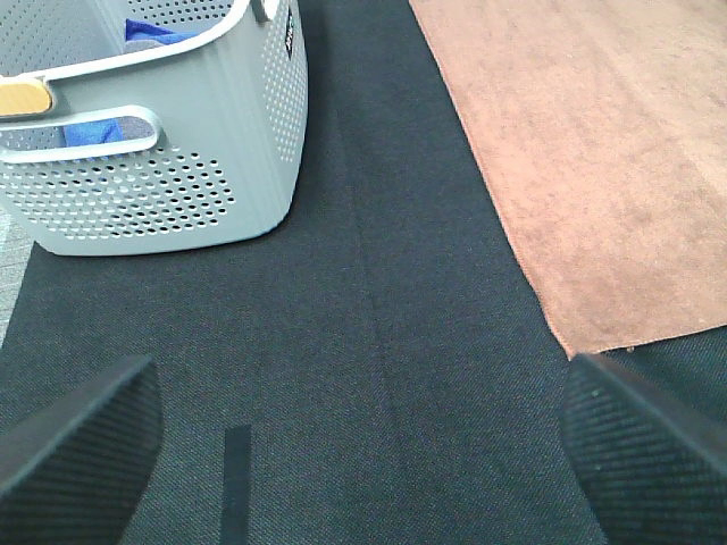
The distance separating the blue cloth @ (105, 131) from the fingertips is 40.1 cm.
